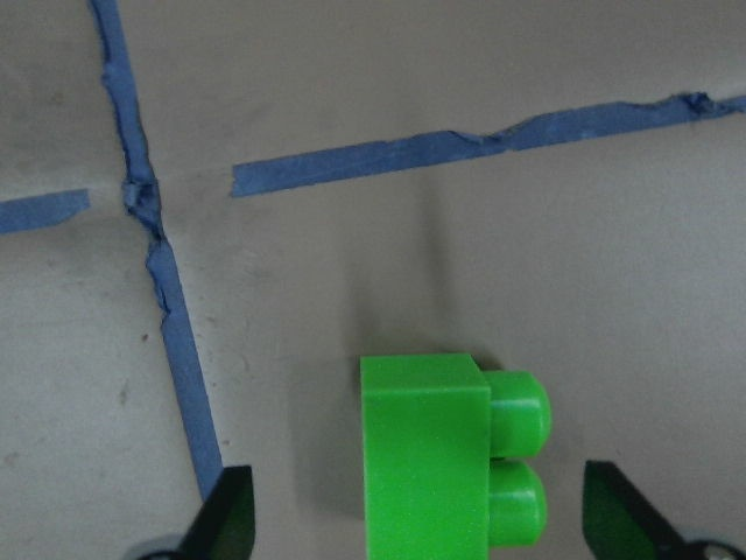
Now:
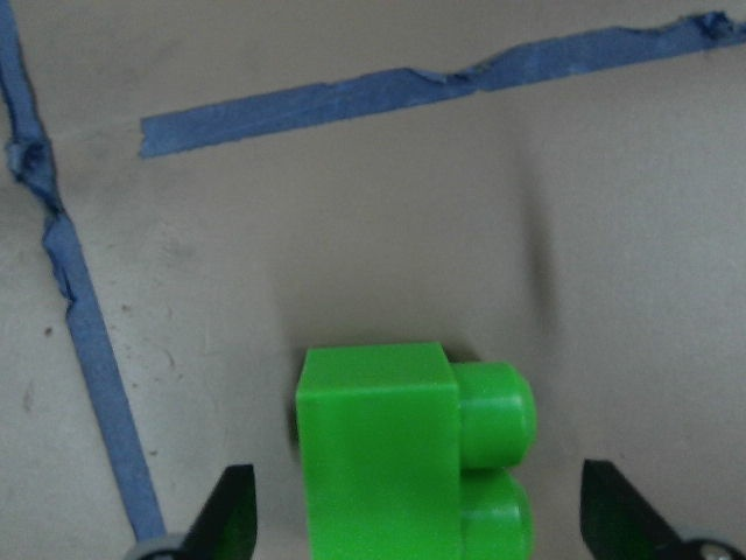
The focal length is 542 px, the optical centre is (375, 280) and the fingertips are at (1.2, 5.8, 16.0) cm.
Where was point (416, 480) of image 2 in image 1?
[454, 465]
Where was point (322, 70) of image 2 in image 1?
[382, 131]
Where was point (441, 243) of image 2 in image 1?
[473, 271]
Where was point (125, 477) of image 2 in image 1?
[201, 463]
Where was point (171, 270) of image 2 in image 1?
[251, 288]
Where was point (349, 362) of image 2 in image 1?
[398, 368]
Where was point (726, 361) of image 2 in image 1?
[706, 374]
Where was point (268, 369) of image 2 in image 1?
[327, 372]
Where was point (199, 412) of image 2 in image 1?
[267, 408]
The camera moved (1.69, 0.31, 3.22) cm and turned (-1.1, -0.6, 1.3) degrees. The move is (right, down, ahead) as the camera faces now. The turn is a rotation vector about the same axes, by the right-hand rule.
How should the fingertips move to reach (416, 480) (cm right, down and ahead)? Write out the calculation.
In image 1: (454, 465)
Lens distortion: small
Corrected for the turn = (454, 465) rotated by (1.1, 0.6, -1.3) degrees = (463, 452)
Shift in x = 463 - 416 = 47 px
Pixels from centre = 463 - 375 = 88 px
Depth = (focal length * move right - pixels from centre * move ahead) / shift = (542 * 1.69 - 88 * 3.22) / 47 = (915.98 - 283.36) / 47 = 632.62 / 47 = 13.5 cm
Right of the camera = (x - centre x) * depth / focal length = (416 - 375) * 13.5 / 542 = 1.0 cm
Down from the camera = (y - centre y) * depth / focal length = (480 - 280) * 13.5 / 542 = 5.0 cm
Offset = (right, down, depth) - fingertips = (1.0, 5.0, 13.5) - (1.2, 5.8, 16.0) = (-0.2, -0.8, -2.5) cm
Between the fingers? maybe
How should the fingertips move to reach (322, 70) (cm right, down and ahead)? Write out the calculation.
In image 1: (382, 131)
Lens distortion: small
Corrected for the turn = (382, 131) rotated by (1.1, 0.6, -1.3) degrees = (384, 120)
Shift in x = 384 - 322 = 62 px
Pixels from centre = 384 - 375 = 9 px
Depth = (focal length * move right - pixels from centre * move ahead) / shift = (542 * 1.69 - 9 * 3.22) / 62 = (915.98 - 28.98) / 62 = 887 / 62 = 14.3 cm
Right of the camera = (x - centre x) * depth / focal length = (322 - 375) * 14.3 / 542 = -1.4 cm
Down from the camera = (y - centre y) * depth / focal length = (70 - 280) * 14.3 / 542 = -5.5 cm
Offset = (right, down, depth) - fingertips = (-1.4, -5.5, 14.3) - (1.2, 5.8, 16.0) = (-2.6, -11.3, -1.7) cm
Between the fingers? no
